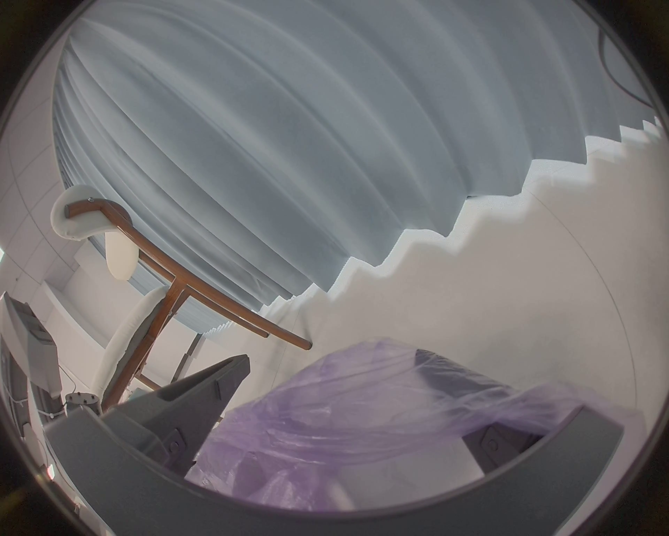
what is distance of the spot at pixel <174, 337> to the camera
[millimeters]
about 2149 mm

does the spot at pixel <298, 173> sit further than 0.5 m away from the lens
no

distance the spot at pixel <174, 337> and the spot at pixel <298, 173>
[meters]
about 3.269 m

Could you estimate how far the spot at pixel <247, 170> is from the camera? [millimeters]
about 409 mm

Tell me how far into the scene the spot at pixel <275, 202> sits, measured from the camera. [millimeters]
about 456 mm

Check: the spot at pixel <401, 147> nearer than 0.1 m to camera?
no

